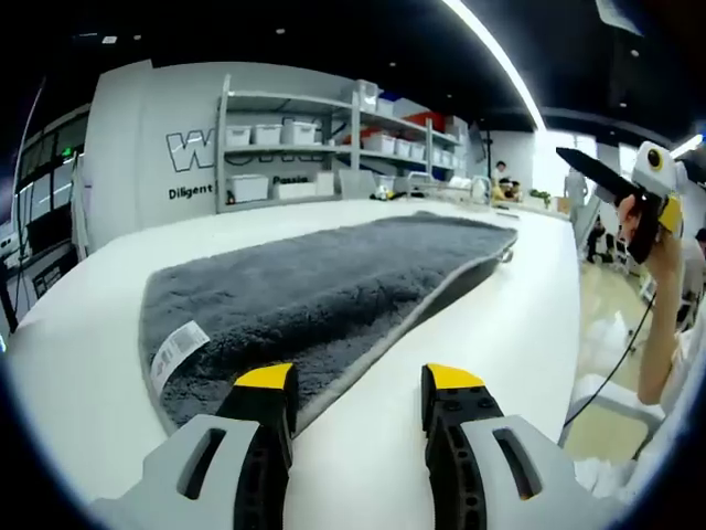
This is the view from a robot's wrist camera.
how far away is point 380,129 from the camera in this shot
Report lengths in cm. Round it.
Around 333 centimetres.
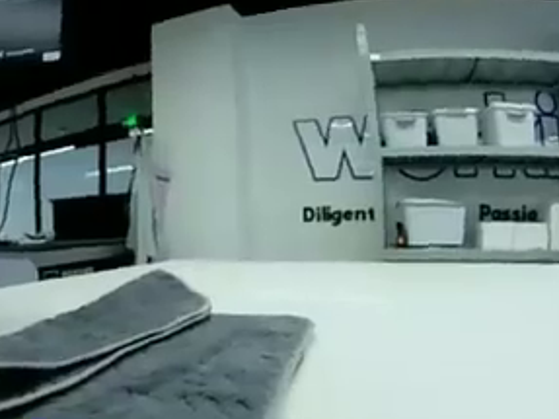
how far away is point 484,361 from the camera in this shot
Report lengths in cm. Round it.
Around 32 centimetres.
